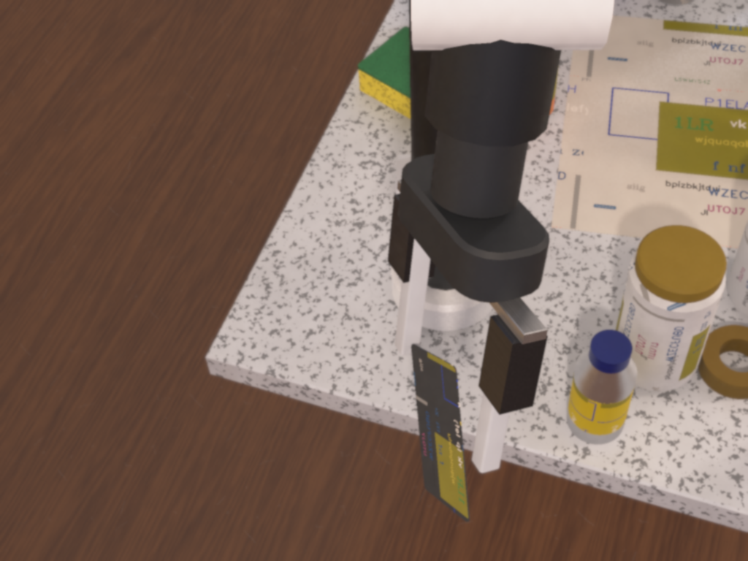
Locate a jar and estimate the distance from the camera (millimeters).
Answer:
(671,303), 820 millimeters

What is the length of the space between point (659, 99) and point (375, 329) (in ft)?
1.258

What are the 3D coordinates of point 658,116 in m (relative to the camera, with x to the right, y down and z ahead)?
(0.275, -0.159, 1.097)

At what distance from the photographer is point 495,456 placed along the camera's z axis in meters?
0.551

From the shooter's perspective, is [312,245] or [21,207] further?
[21,207]

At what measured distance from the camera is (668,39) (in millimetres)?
1162

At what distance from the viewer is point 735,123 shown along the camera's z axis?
3.566 feet

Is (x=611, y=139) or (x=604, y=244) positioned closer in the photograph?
(x=604, y=244)

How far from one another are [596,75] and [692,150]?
0.433ft

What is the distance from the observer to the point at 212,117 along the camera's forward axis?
198.5cm

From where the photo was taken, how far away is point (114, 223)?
6.063ft

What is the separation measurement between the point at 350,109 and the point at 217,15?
1.115 meters

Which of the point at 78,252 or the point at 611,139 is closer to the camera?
the point at 611,139

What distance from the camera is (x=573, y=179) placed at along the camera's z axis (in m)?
1.053

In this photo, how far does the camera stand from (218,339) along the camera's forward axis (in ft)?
3.158

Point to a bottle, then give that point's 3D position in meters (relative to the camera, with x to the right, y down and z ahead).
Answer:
(602,388), at (0.166, 0.079, 0.827)

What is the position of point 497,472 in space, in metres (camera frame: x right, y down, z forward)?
(0.169, 0.262, 1.548)

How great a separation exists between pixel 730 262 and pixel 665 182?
103 millimetres

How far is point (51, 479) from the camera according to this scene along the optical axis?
5.156 feet
